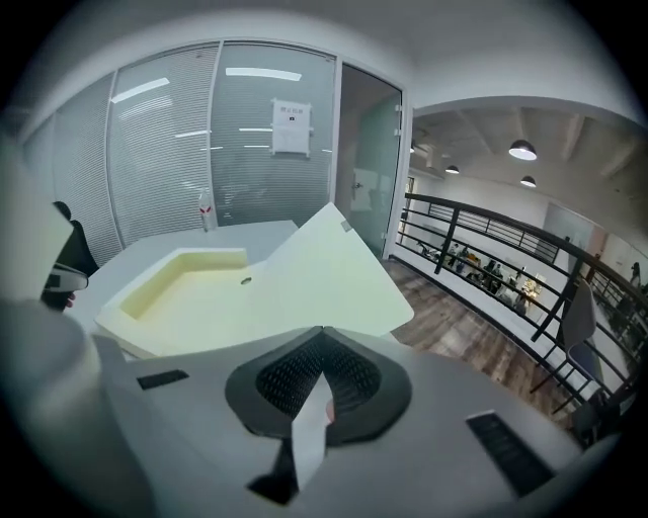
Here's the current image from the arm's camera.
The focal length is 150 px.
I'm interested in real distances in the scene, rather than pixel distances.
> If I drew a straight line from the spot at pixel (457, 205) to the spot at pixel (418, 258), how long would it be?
They're about 0.96 m apart.
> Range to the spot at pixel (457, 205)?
Roughly 1.29 m.
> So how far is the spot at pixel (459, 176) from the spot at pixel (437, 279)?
Roughly 3.38 m in a straight line.
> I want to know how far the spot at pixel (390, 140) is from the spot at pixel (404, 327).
I get 2.06 m.
